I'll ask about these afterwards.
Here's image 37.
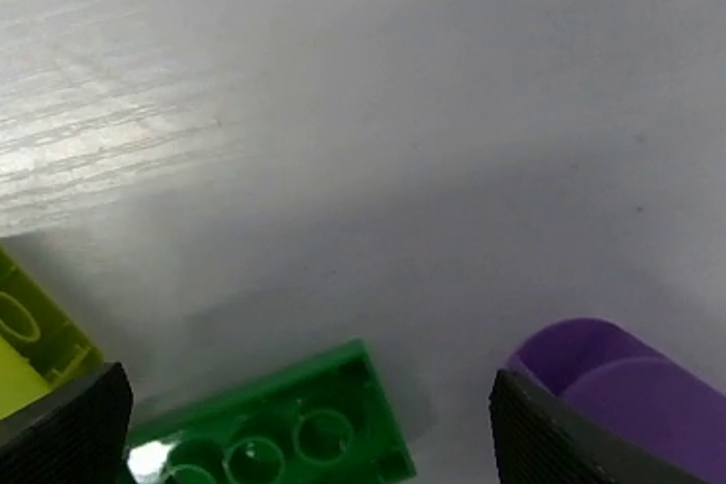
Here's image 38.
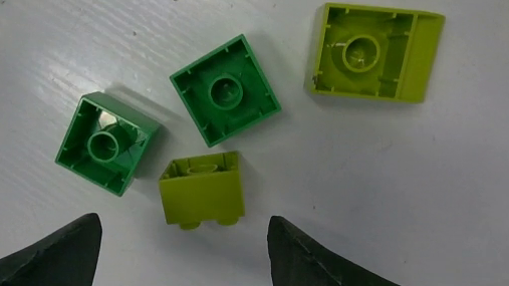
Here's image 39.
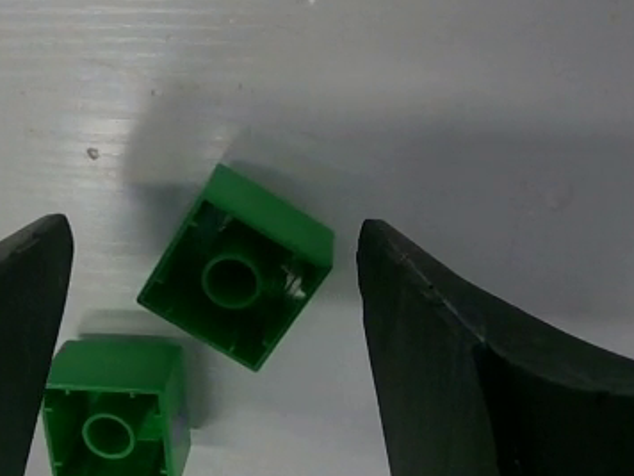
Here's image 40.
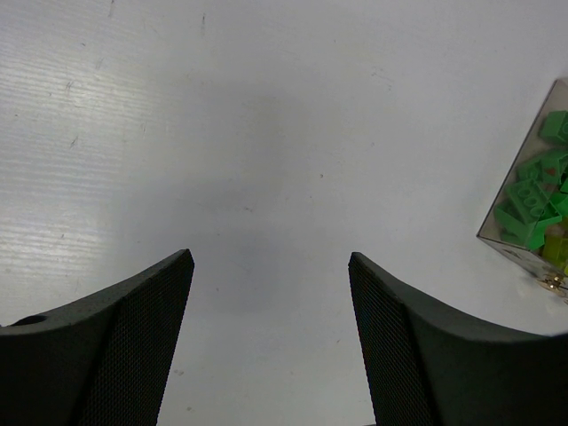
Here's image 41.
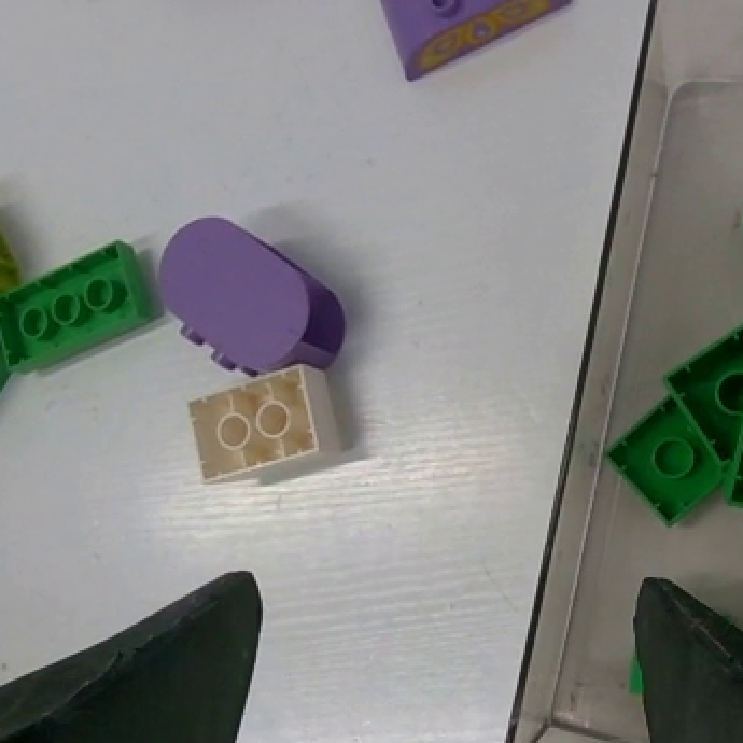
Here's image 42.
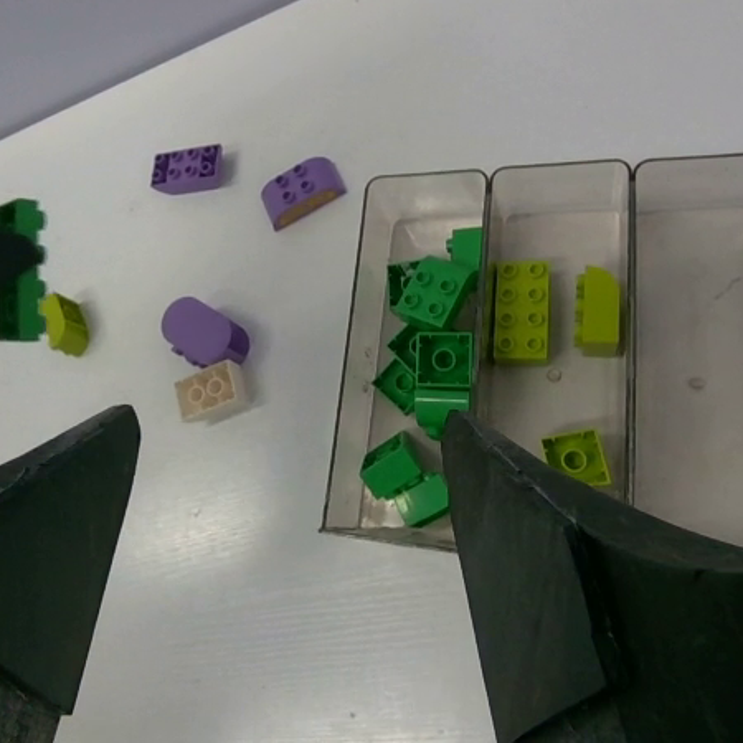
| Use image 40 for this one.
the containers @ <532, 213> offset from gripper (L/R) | 27.6 cm right. |
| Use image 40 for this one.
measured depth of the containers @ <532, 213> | 37.3 cm. |
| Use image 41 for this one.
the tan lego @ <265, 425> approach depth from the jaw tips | 12.5 cm. |
